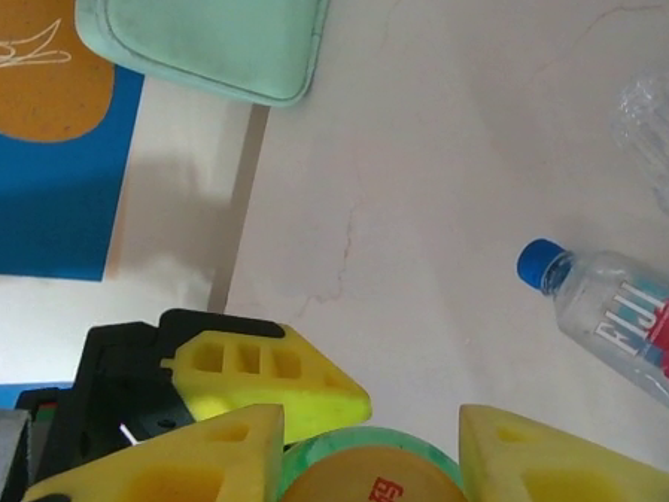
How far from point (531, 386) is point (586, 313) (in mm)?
99

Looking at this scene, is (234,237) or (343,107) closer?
(343,107)

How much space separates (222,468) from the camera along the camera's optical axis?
0.239ft

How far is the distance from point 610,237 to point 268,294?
386 mm

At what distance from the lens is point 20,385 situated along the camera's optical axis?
0.673 m

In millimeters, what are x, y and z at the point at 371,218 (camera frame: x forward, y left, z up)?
(534, -34, 30)

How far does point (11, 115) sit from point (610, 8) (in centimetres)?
56.2

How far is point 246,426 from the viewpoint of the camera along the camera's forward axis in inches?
3.29

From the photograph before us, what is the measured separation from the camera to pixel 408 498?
0.073 m

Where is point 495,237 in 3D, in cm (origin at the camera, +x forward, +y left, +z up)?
(42.5, -11.8, 1.0)

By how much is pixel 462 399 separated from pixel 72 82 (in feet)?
1.679

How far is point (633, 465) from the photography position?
2.76 inches

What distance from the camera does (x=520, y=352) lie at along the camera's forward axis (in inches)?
15.72

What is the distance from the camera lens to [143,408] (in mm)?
183

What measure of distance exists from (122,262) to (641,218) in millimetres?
570

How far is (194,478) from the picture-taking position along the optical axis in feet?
0.241

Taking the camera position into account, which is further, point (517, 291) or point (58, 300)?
point (58, 300)

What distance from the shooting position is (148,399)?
7.07 inches

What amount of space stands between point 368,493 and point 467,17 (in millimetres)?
465

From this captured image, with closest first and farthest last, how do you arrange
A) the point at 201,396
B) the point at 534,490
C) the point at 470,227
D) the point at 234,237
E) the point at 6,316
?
the point at 534,490
the point at 201,396
the point at 470,227
the point at 6,316
the point at 234,237

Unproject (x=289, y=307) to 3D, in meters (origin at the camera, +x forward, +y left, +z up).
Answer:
(0.618, 0.046, -0.058)

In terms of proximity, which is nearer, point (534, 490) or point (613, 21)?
point (534, 490)

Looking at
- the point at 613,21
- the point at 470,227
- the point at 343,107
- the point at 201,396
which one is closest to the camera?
the point at 201,396
